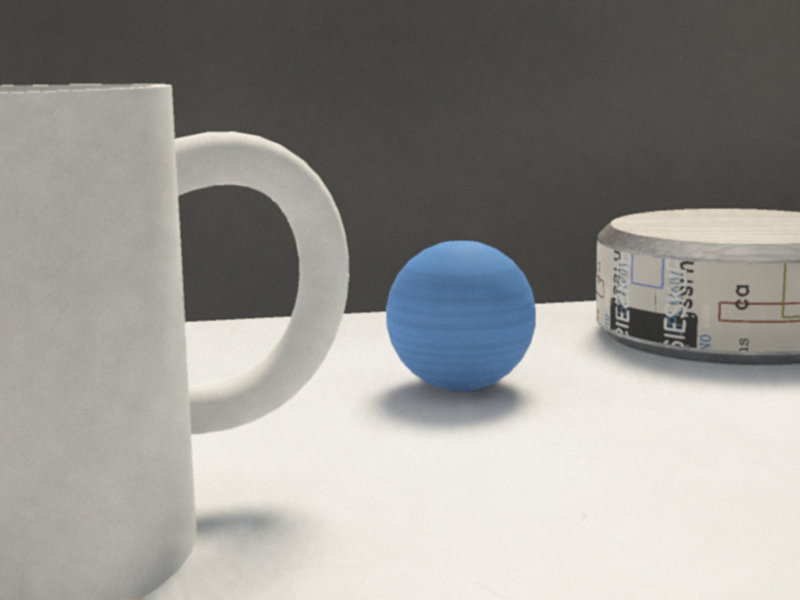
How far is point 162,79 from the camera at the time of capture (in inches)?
25.75

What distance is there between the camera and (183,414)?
0.201m

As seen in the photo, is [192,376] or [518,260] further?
[518,260]

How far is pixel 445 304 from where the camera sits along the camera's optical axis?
0.934ft

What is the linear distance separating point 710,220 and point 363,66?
0.347 meters

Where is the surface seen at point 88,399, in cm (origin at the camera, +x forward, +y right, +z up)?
(17.5, -4.8, -1.5)

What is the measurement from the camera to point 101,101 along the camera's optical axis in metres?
0.171

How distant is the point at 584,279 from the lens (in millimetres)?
720

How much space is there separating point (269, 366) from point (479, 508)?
50 mm

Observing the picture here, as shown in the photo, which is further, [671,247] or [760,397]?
[671,247]

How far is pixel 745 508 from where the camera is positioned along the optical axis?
223 mm

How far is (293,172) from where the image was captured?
22.1 centimetres

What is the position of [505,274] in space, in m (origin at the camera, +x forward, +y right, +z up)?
(0.291, 0.027, 0.006)

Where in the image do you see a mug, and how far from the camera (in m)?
(125, 331), 0.180 m

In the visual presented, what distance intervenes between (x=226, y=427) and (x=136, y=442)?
0.137 ft

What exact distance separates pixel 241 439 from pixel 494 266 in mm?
77

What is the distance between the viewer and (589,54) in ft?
2.269

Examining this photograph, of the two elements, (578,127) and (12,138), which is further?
(578,127)
